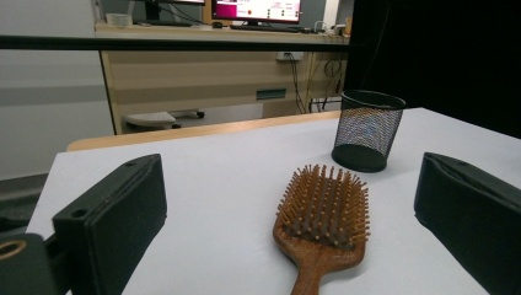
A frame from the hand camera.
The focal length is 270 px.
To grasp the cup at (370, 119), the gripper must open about 7.5 centimeters.
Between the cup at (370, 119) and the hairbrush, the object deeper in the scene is the cup.
